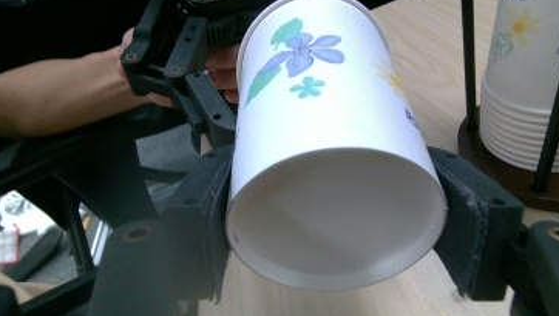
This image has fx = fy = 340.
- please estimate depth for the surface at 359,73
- 7.7 cm.
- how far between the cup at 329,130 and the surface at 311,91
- 1.3 cm.
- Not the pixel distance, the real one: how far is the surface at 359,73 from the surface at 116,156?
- 40.8 cm.
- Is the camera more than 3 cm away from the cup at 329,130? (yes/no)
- Yes.
